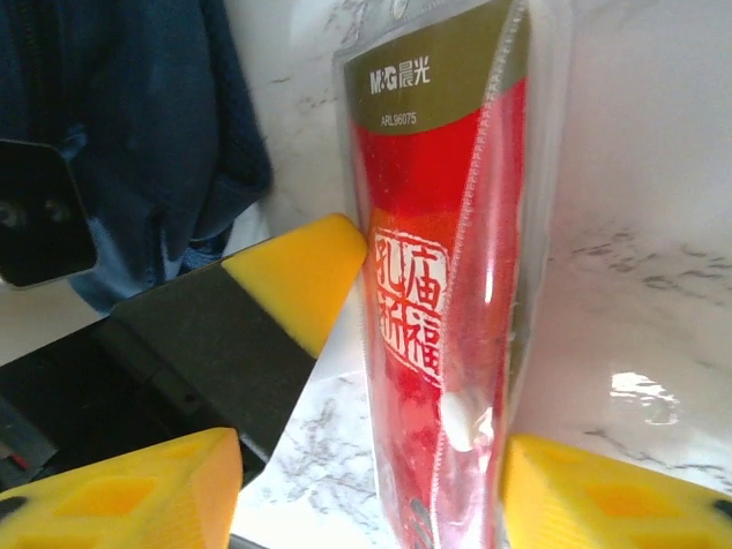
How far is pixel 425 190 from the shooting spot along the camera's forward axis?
3.84 inches

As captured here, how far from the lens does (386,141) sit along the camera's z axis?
10.8 cm

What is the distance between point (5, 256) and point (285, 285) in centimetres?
7.8

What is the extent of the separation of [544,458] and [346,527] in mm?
166

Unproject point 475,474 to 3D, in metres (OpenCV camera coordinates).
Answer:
(0.024, 0.044, 0.098)

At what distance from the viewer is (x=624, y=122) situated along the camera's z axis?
91 millimetres

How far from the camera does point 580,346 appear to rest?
0.361 ft

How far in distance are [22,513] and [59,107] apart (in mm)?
170

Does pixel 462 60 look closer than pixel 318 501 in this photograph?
Yes

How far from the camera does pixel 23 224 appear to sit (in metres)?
0.132

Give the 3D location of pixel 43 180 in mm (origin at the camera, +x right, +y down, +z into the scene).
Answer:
(-102, -30, 143)

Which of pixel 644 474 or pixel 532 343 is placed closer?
pixel 644 474

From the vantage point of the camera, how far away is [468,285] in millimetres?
90

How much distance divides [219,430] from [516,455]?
5.6 cm

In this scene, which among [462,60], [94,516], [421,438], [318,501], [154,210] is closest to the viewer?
[94,516]

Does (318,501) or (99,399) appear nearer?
(99,399)

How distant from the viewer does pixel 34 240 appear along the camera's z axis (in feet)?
0.440

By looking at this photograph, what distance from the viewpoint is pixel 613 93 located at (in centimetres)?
9.1

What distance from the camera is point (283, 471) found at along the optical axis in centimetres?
24.1

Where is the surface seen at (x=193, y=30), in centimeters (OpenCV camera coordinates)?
(-5.4, -7.6, 14.1)

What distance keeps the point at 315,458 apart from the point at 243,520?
137 mm

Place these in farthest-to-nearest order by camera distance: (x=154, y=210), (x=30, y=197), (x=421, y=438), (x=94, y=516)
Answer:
(x=154, y=210) → (x=30, y=197) → (x=421, y=438) → (x=94, y=516)

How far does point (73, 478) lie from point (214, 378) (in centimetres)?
5.2
